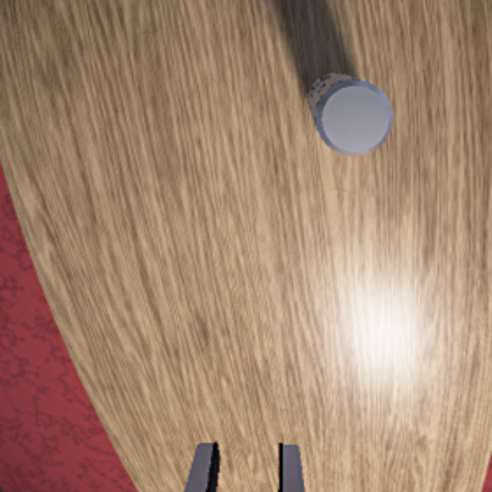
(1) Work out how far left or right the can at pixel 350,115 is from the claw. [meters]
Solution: 0.052 m to the right
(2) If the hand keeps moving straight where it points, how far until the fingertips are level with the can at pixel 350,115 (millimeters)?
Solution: roughly 226 mm
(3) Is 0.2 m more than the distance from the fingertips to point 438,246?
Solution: no
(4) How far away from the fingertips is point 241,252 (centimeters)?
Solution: roughly 37.6 cm
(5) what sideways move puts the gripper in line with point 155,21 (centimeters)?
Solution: 11.1 cm to the left
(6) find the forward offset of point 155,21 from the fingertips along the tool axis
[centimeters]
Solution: roughly 36.2 cm
